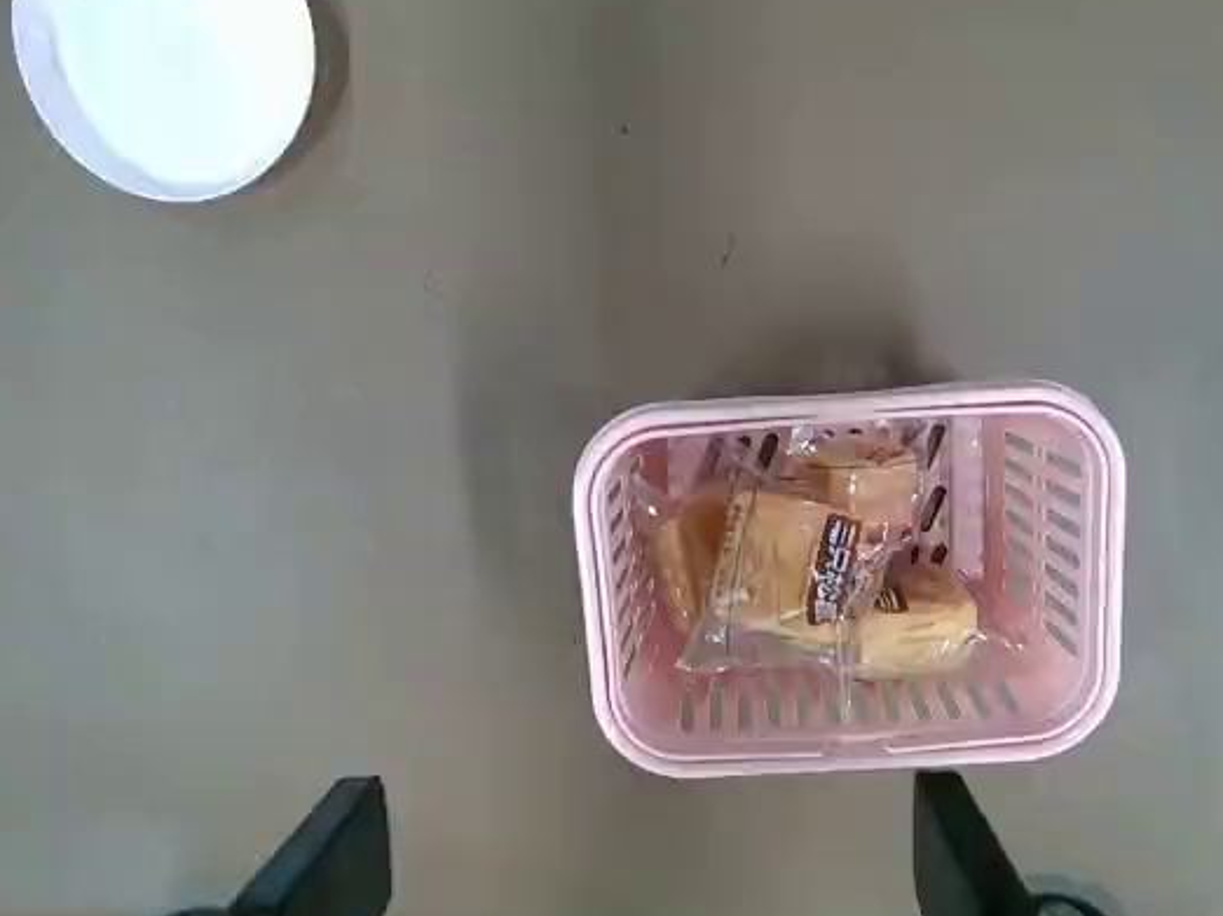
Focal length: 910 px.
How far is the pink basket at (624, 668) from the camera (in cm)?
44.7
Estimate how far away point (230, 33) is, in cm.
55.7
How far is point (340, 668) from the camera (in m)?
0.64
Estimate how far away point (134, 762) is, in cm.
66.3
